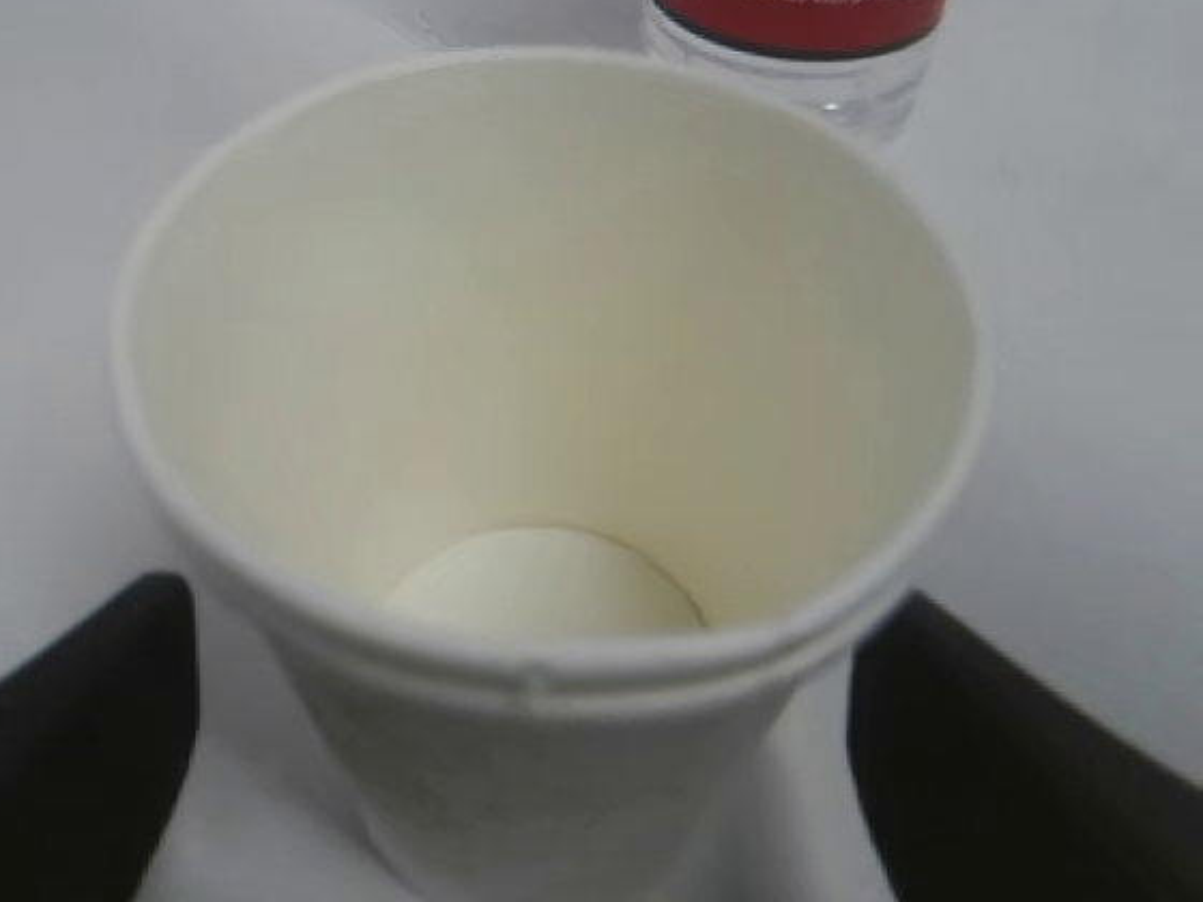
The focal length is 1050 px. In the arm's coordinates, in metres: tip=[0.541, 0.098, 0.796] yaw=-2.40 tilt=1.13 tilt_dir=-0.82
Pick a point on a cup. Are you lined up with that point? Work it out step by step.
Cup: at (480, 291)
Spot straight below the gripper: (540, 749)
Offset right in the image ≈ -0.007 m
Offset up in the image ≈ 0.036 m
Image right, in the arm's axes = (cos(yaw), sin(yaw)) = (cos(-2.40), sin(-2.40)) = (-0.737, -0.675)
Image up, in the arm's axes = (-sin(yaw), cos(yaw)) = (0.675, -0.737)
Move = offset right × image right + offset up × image up = -0.007 × (-0.737, -0.675) + 0.036 × (0.675, -0.737) = (0.029, -0.022) m
Target = tip + move = (0.541, 0.098) + (0.029, -0.022) = (0.570, 0.076) m
Distance to move = √(0.029² + (-0.022)²) = 0.036 m
Lined up (within 0.02 m)? 0.036 ≥ 0.02, so no
